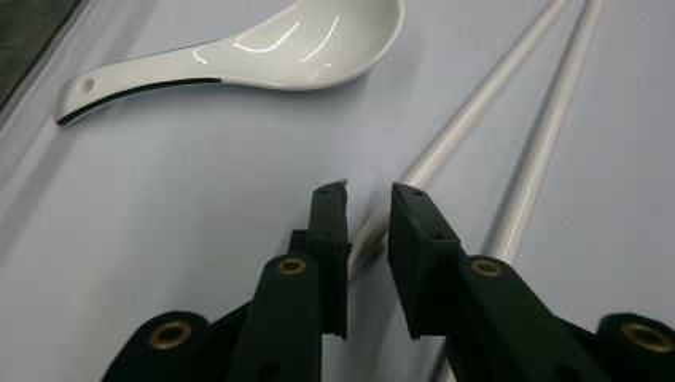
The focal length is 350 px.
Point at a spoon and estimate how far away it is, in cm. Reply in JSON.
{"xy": [317, 45], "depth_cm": 13.6}
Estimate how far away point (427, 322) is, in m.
0.075
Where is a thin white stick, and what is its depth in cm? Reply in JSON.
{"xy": [368, 236], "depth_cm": 9.7}
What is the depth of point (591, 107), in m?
0.127
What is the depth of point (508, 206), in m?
0.117
